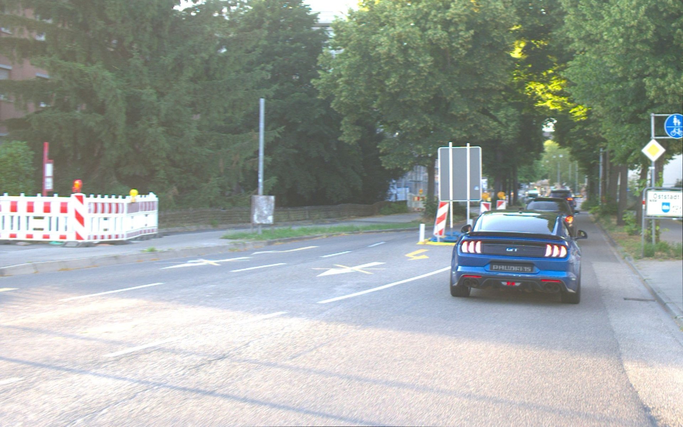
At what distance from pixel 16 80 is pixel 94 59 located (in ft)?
10.2

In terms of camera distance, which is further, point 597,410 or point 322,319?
point 322,319

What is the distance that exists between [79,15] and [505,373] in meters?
35.7

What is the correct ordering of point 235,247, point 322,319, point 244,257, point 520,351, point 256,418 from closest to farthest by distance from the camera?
1. point 256,418
2. point 520,351
3. point 322,319
4. point 244,257
5. point 235,247

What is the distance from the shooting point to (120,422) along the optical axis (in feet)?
26.2

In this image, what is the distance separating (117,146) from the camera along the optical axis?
4414 centimetres

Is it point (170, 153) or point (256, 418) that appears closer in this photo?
point (256, 418)

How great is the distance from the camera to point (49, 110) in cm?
4546

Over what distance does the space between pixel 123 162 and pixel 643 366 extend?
31.8 metres

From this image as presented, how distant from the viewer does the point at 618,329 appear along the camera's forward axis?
15095 millimetres

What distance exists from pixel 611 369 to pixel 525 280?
5.68m

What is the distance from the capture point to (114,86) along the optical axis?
131 feet

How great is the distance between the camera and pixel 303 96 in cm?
6327

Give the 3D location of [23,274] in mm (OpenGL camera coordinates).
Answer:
(-5227, -1068, -20196)

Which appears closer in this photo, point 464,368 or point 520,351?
point 464,368

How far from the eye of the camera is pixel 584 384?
10.3 metres

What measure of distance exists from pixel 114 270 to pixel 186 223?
54.9 feet

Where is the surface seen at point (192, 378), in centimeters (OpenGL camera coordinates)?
(-118, -136, -983)

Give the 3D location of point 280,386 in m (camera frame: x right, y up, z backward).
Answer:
(-0.46, -1.38, -9.59)

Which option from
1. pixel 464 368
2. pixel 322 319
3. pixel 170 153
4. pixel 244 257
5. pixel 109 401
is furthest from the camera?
pixel 170 153

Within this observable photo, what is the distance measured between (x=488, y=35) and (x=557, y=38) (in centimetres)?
1157

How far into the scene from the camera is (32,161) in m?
38.6

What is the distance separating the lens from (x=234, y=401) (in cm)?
888
